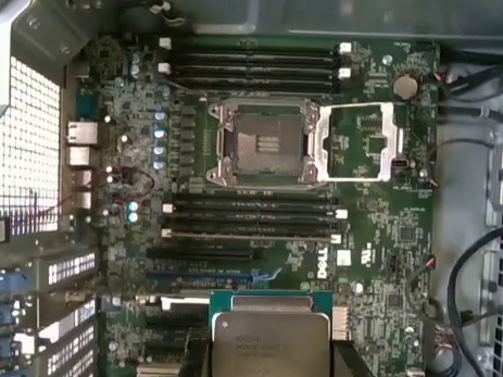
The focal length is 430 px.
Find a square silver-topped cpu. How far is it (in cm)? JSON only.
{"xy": [269, 368], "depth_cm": 15.8}
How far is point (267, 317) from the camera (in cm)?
15.9
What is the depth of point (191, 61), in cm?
36.1
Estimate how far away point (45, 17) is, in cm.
25.7
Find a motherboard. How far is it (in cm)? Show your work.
Location: (262, 164)
Opposite edges: (98, 213), (431, 213)
Size in the image = 431 - 98 = 333 px
Actual size ~ 28.7 cm
Distance from the camera = focal length * actual size / size in the image = 430 * 28.7 / 333 = 37.1 cm
